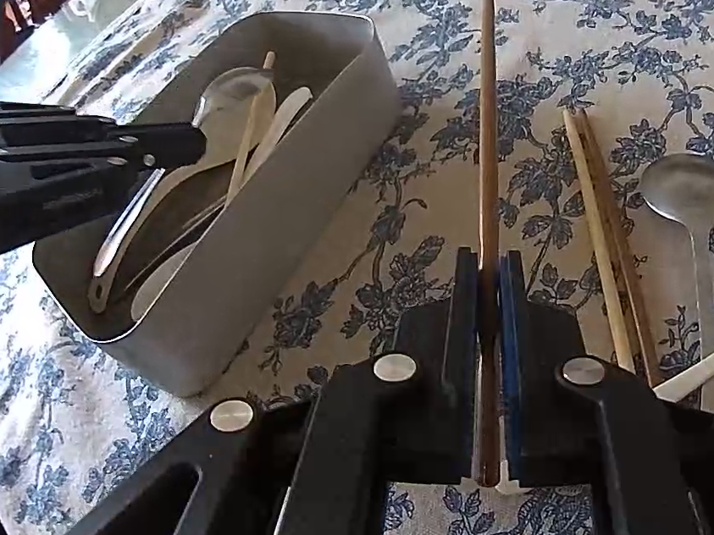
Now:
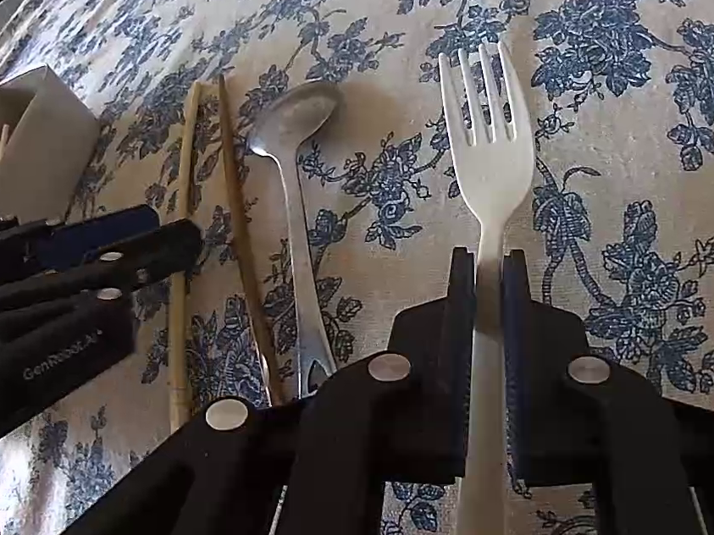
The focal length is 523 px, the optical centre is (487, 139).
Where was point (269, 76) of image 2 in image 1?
[642, 130]
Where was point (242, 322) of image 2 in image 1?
hidden
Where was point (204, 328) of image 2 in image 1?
hidden
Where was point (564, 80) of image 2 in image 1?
out of view
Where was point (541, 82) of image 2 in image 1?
out of view
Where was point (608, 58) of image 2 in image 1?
out of view
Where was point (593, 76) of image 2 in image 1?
out of view
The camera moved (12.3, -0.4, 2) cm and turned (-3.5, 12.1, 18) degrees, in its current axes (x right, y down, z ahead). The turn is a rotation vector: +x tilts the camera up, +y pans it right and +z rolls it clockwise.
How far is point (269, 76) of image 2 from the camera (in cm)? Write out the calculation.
In image 1: (642, 130)
Lens distortion: too large to triangulate
Estimated depth: about 24.0 cm
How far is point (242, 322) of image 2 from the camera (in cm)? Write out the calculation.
In image 1: hidden, so can't triangulate
Estimated depth: about 16.0 cm
